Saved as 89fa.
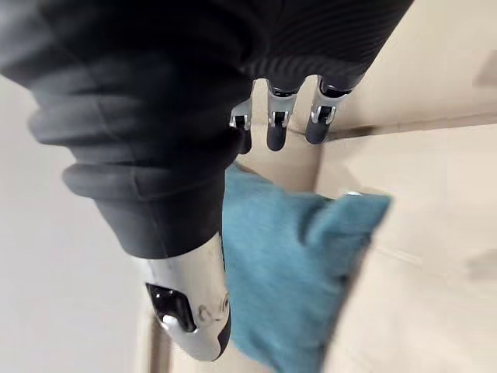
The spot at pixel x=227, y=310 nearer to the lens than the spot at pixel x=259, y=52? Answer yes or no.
No.
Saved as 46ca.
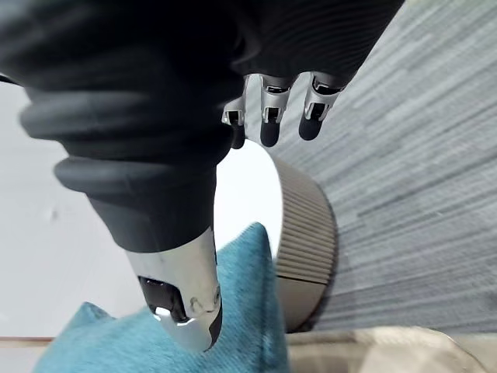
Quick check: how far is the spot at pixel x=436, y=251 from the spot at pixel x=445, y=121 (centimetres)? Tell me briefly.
I get 30.1 cm.
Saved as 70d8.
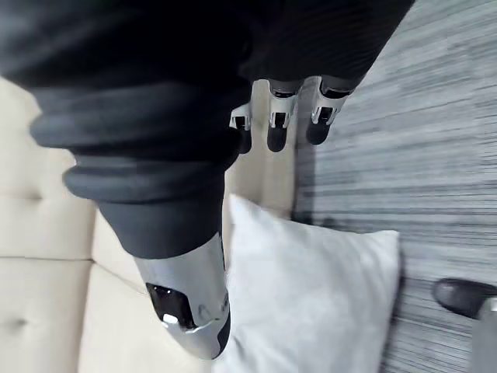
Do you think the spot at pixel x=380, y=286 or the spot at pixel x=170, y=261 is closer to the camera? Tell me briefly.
The closer one is the spot at pixel x=170, y=261.
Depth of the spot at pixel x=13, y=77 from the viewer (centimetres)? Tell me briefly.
It's roughly 4.3 cm from the lens.
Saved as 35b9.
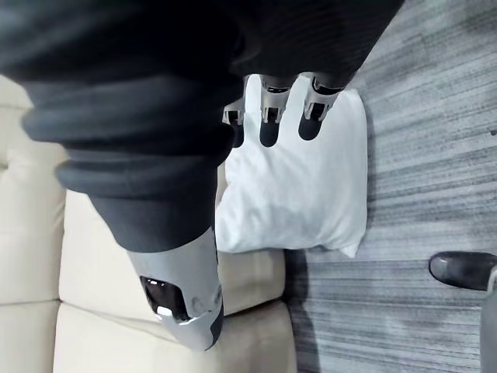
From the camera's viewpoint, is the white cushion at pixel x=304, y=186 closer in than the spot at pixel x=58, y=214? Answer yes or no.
Yes.
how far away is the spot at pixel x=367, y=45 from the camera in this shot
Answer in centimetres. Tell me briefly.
It's 6.9 cm away.
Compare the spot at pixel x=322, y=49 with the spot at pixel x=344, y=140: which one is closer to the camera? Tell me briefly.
It looks like the spot at pixel x=322, y=49 is nearer.
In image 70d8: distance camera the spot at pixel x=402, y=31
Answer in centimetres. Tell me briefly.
That's 55.8 cm.
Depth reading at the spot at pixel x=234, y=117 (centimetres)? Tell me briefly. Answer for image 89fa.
About 14.9 cm from the camera.
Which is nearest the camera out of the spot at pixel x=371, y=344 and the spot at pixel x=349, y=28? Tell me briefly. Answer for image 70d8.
The spot at pixel x=349, y=28 is nearer the lens.
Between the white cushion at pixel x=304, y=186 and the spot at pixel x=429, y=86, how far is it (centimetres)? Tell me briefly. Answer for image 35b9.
I get 34.5 cm.
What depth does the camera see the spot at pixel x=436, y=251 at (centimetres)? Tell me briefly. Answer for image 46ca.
The depth is 49.1 cm.
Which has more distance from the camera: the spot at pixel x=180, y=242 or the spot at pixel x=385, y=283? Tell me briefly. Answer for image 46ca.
The spot at pixel x=385, y=283.
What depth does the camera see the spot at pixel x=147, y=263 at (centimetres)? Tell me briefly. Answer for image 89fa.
It's roughly 6.9 cm from the lens.
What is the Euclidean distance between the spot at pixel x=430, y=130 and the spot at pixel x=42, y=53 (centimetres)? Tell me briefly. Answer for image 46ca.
72.2 cm or so.
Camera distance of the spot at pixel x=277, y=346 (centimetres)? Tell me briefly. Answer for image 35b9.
Around 56.8 cm.
